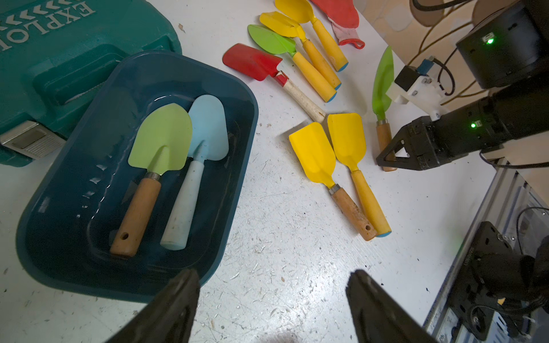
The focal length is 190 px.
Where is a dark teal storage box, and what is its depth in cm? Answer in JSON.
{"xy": [238, 125], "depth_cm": 29.0}
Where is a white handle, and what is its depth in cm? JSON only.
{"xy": [186, 209], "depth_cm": 22.1}
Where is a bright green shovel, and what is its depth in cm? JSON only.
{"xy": [382, 80], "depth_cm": 32.8}
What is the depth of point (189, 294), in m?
0.09
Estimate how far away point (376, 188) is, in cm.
34.6
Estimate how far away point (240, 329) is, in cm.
22.6
